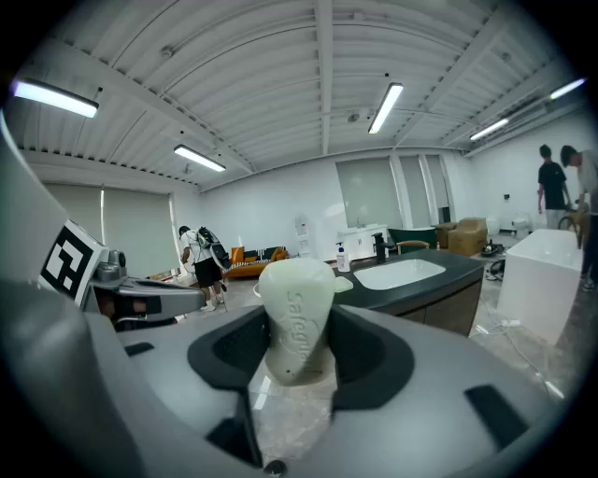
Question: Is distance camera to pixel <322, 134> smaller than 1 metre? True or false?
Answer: False

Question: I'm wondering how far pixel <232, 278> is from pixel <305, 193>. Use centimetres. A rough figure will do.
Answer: 288 centimetres

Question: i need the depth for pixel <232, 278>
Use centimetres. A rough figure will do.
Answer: 344 centimetres

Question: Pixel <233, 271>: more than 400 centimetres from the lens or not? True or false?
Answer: False

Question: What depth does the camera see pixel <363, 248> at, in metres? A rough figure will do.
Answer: 2.75 metres

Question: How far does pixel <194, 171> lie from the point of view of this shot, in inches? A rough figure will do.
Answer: 110 inches

